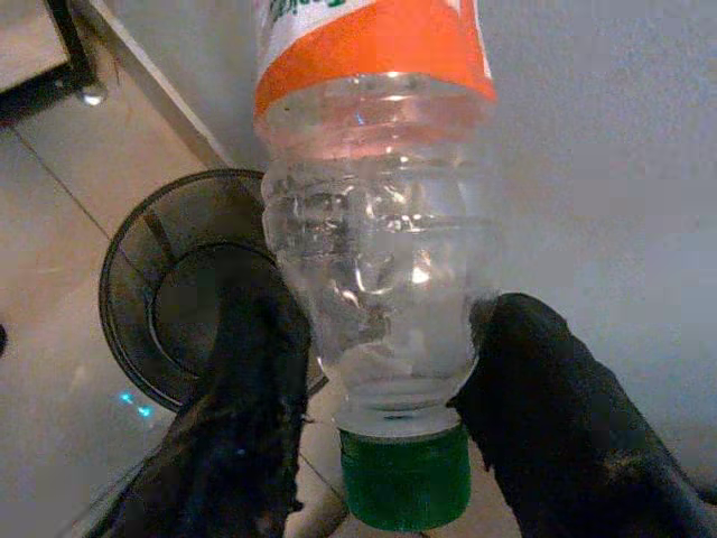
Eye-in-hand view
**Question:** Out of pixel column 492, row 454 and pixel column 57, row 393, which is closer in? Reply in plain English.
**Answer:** Looking at pixel column 492, row 454 and pixel column 57, row 393, the camera sits closer to pixel column 492, row 454.

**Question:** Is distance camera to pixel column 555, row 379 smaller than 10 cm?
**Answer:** Yes

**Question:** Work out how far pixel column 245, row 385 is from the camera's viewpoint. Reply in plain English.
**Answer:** The distance between the lens and pixel column 245, row 385 is 6.3 cm.

